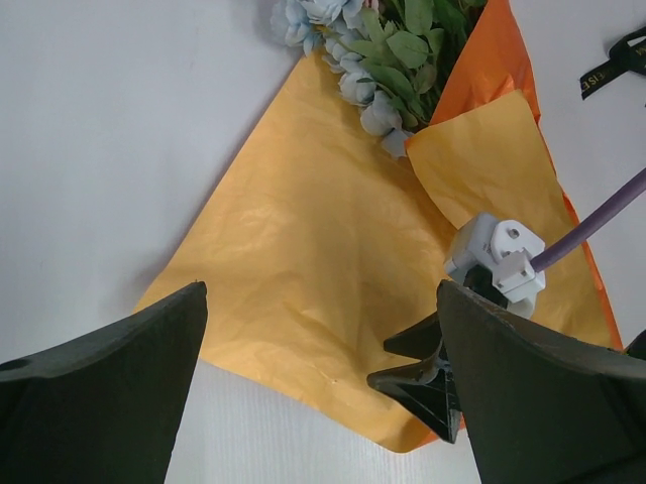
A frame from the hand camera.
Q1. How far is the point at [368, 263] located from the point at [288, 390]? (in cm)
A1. 13 centimeters

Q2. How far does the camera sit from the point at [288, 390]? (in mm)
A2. 328 millimeters

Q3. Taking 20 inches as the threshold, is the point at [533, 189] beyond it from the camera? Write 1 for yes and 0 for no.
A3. 0

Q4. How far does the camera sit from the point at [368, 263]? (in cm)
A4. 37 centimeters

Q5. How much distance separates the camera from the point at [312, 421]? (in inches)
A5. 13 inches

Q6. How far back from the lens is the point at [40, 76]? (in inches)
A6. 13 inches

